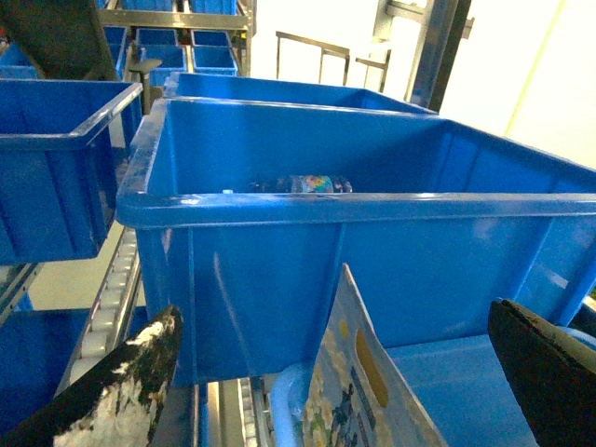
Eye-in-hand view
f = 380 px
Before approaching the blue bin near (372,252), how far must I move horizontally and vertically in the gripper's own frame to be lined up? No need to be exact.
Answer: right by 0.04 m, down by 0.08 m
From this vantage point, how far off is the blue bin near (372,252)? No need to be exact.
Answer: approx. 0.28 m
